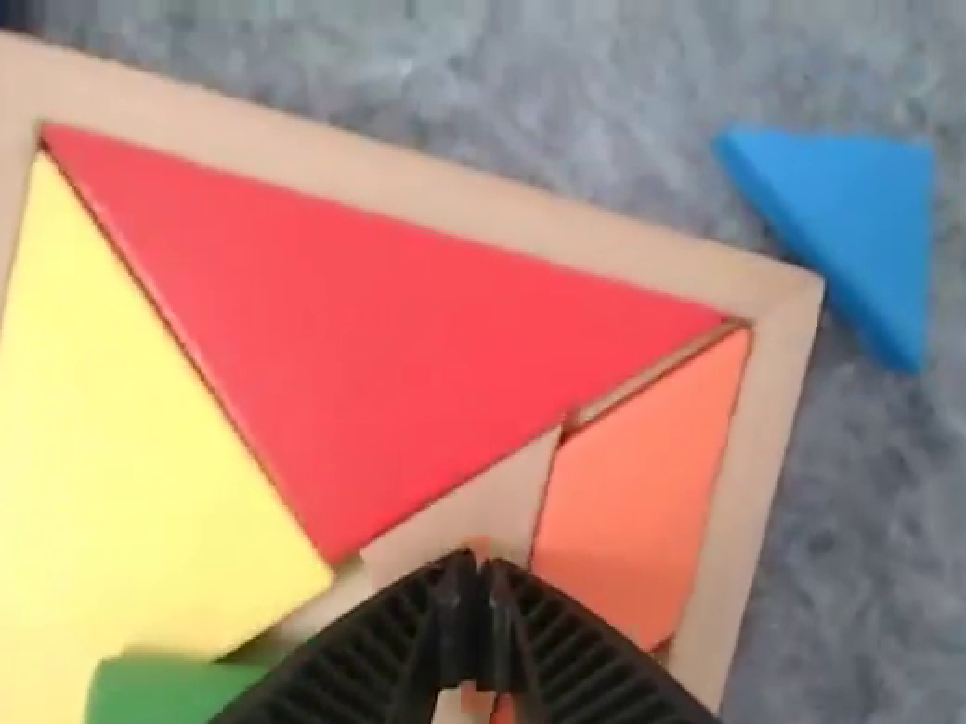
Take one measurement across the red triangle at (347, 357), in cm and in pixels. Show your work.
Real span ≈ 4.5 cm
Opposite edges: (301, 522), (387, 218)
Span in the image = sqrt((387 - 301)^2 + (522 - 218)^2) = 316 px
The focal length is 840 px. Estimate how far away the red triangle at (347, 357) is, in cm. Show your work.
Distance from the camera = focal length * real span / span in the image = 840 * 4.5 / 316 = 12.0 cm
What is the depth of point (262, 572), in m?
0.122
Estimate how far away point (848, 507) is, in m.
0.143
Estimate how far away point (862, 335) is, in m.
0.138
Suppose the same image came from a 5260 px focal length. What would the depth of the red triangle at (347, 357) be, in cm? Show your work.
Distance from the camera = focal length * real span / span in the image = 5260 * 4.5 / 316 = 74.9 cm
